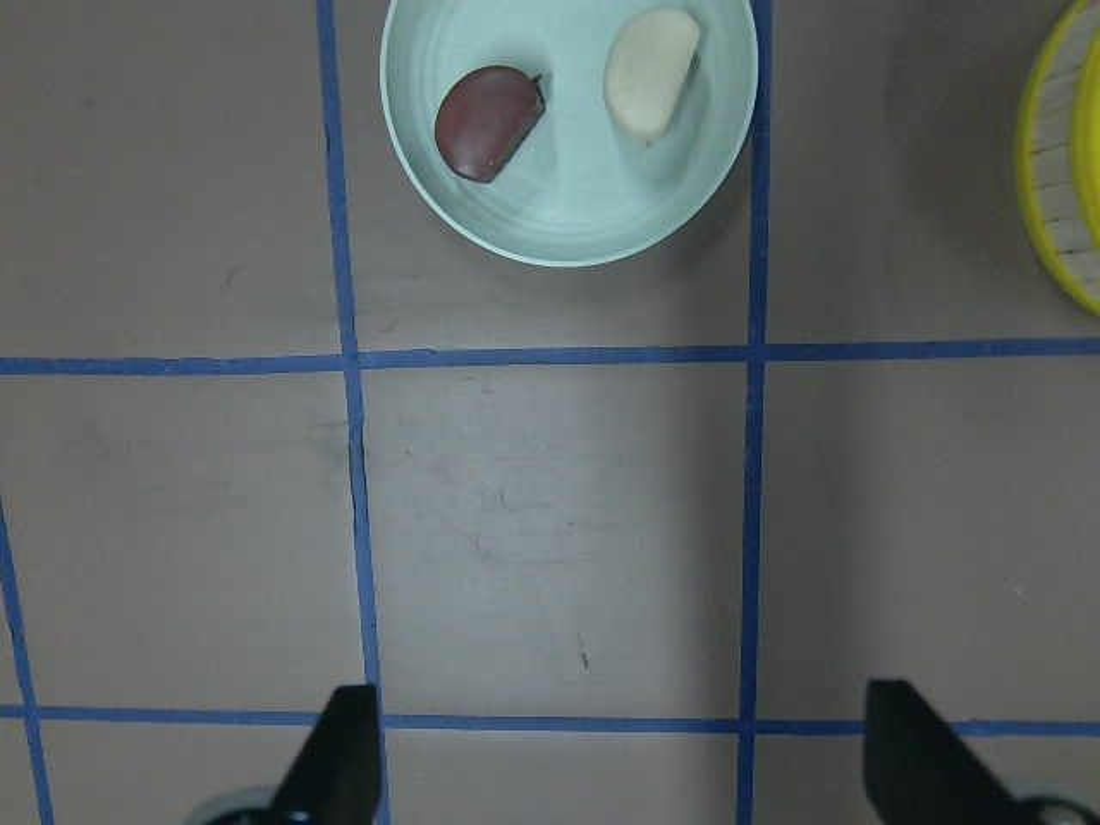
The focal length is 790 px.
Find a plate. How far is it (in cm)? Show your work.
Position in the image: (586, 196)
Edge pixels: (389, 133), (746, 133)
Span in pixels = 746 - 389 = 357 px
True span ≈ 19.1 cm
Depth = focal length · true span / span in pixels = 790 · 19.1 / 357 = 42.3 cm
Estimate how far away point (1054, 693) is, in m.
0.487
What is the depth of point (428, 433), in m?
0.484
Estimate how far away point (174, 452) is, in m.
0.497
